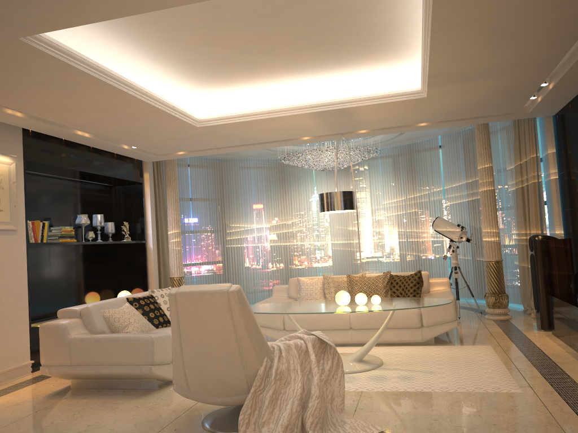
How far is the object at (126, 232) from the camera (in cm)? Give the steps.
Edge pixels: (124, 221), (127, 241)
Actual size ≈ 29.6 cm
Size in pixels = √((127 − 124)² + (241 − 221)²) = 20 px
Focal length ≈ 500 px
Depth = focal length × actual size / size in pixels = 500 × 29.6 / 20 = 740.0 cm
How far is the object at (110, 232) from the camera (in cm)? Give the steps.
Edge pixels: (109, 222), (110, 241)
Actual size ≈ 29.0 cm
Size in pixels = √((110 − 109)² + (241 − 222)²) = 19 px
Depth = focal length × actual size / size in pixels = 500 × 29.0 / 19 = 763.2 cm
